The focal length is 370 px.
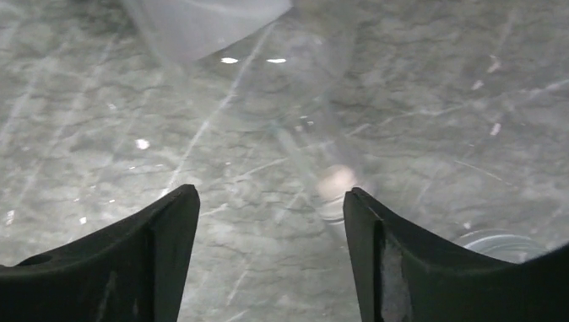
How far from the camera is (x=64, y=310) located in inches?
2.48

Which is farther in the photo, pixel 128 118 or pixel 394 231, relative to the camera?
pixel 128 118

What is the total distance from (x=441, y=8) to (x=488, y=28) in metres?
0.032

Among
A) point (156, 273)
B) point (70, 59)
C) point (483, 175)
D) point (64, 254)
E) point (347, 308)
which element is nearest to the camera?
point (64, 254)

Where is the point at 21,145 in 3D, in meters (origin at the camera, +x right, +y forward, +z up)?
(-0.169, 0.233, 0.010)

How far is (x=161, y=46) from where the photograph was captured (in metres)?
0.220

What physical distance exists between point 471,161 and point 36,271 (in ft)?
0.796

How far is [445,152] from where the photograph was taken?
238mm

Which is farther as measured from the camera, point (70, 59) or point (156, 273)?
point (70, 59)

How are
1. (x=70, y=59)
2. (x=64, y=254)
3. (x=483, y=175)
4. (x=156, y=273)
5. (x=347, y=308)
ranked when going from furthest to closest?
(x=347, y=308) > (x=483, y=175) > (x=70, y=59) > (x=156, y=273) > (x=64, y=254)

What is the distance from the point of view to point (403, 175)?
241 millimetres

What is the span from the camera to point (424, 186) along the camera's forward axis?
0.243m

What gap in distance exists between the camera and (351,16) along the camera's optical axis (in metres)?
0.217

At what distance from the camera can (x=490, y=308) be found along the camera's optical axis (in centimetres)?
4.9

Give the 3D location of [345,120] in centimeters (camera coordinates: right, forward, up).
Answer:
(3.9, 23.2, 2.6)

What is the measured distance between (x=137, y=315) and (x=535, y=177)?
0.256m

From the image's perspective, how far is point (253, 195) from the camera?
24.3 cm

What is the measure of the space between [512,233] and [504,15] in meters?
0.144

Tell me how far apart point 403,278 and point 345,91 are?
0.546 ft

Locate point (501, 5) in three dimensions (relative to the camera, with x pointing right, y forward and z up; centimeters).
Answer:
(13.1, 21.6, 9.4)

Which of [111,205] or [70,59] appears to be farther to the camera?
[111,205]

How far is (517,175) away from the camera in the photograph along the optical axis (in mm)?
242

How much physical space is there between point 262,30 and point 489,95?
0.148 meters
